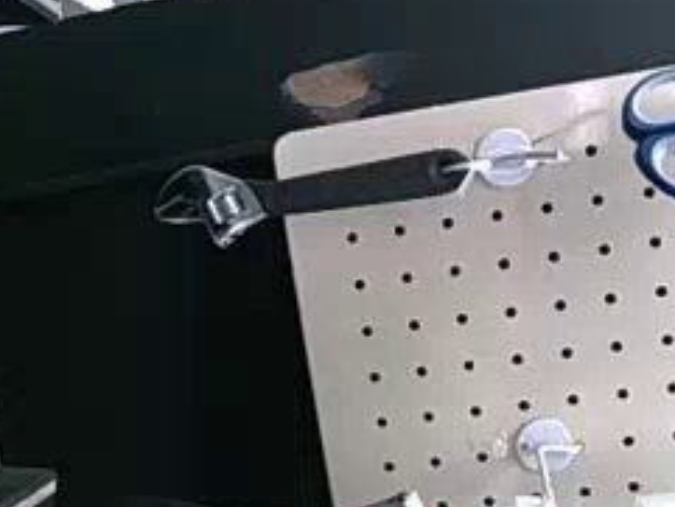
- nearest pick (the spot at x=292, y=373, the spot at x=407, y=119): the spot at x=407, y=119
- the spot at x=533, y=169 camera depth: 36.0cm
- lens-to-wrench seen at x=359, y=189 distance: 28.3cm
